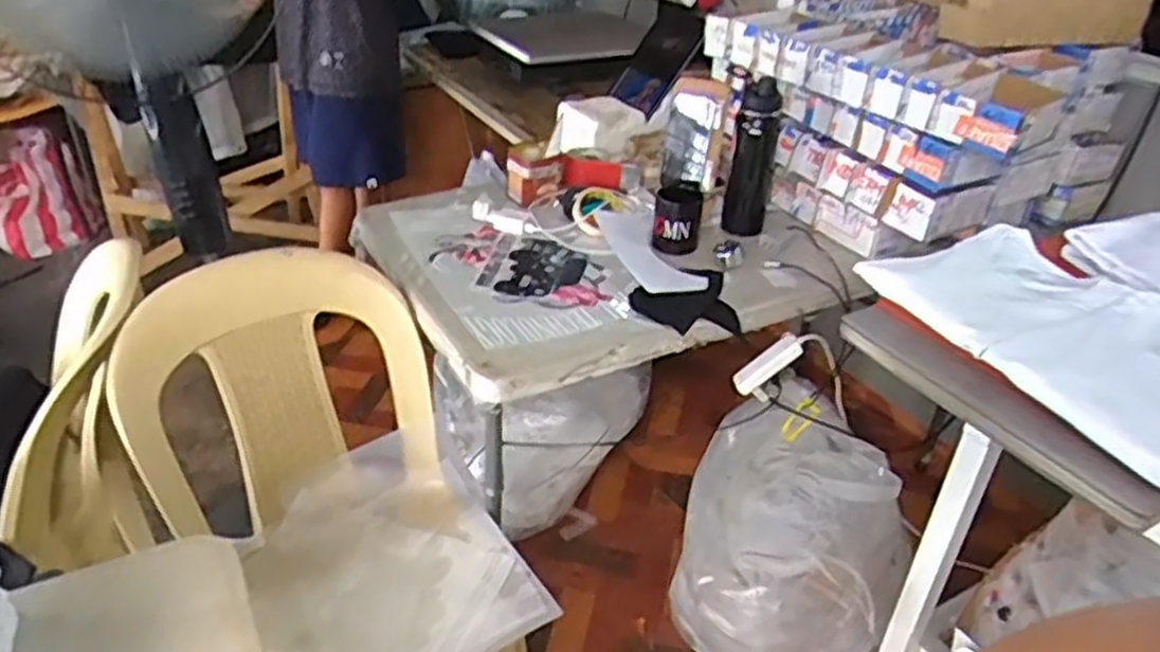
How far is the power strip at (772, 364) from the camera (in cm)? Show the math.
Opposite edges: (735, 390), (799, 339)
True span ≈ 13.4 cm
Span in pixels = √((799 - 735)² + (390 - 339)²) = 82 px
Focal length ≈ 830 px
Depth = focal length · true span / span in pixels = 830 · 13.4 / 82 = 135.6 cm
